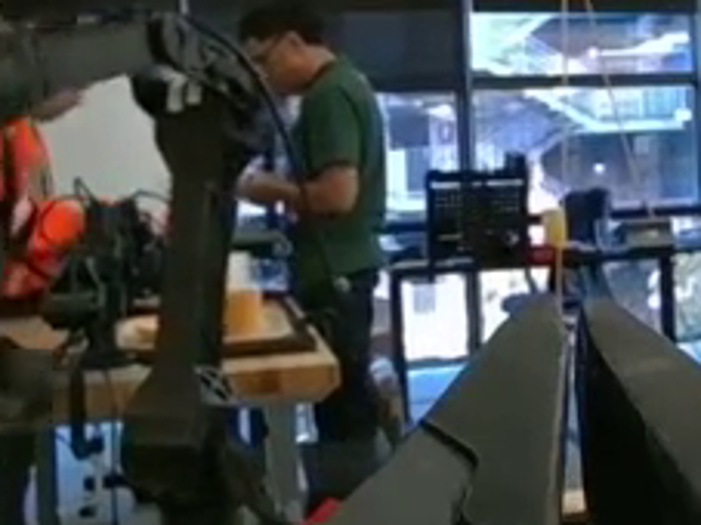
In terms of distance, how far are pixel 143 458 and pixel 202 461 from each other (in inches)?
1.56

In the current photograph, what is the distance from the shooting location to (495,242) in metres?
4.395

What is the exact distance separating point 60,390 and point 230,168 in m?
1.036

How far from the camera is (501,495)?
66 mm

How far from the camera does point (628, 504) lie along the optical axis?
81 millimetres

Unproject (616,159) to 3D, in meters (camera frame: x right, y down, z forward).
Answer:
(1.389, -0.537, 5.109)

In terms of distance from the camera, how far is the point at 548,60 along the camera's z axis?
5060 mm

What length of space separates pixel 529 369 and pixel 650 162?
529.9 centimetres

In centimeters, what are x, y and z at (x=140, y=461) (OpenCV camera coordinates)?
(-13.9, 13.5, 72.7)

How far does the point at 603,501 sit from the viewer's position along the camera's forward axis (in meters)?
0.090

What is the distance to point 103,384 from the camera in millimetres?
1686

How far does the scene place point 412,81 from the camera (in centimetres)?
503.2

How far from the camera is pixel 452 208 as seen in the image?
14.372ft

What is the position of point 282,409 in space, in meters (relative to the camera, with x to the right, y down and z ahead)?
(-0.108, 0.247, 1.779)

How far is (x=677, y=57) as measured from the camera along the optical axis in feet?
16.693
